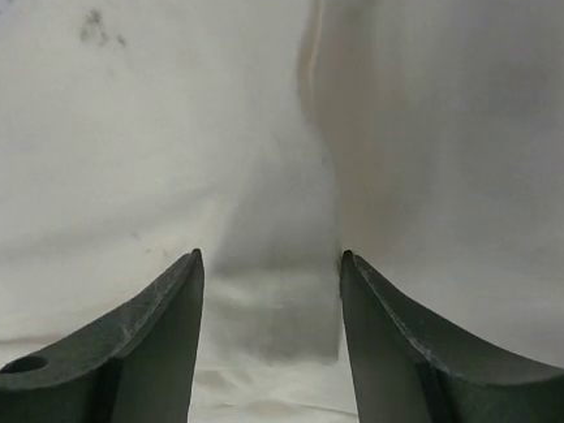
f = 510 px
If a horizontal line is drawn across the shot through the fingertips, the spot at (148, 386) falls below it.
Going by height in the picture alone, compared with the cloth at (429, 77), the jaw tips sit lower.
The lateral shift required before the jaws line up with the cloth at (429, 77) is 5 centimeters right.
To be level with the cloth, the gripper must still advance 4 centimeters.
